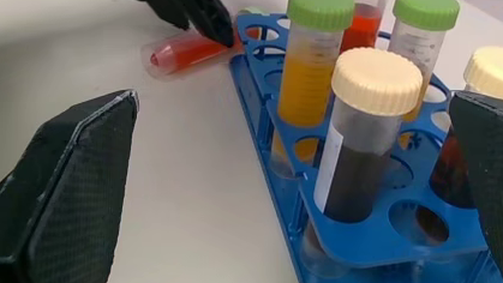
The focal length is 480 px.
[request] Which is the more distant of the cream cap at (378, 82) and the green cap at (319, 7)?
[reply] The green cap
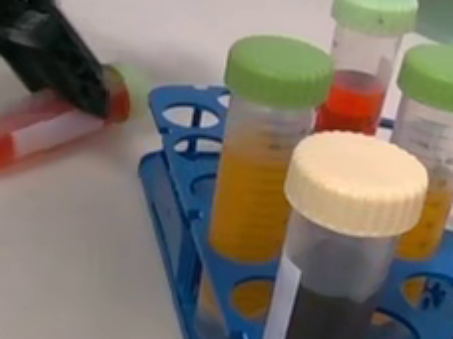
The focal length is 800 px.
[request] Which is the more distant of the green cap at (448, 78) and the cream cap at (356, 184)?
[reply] The green cap
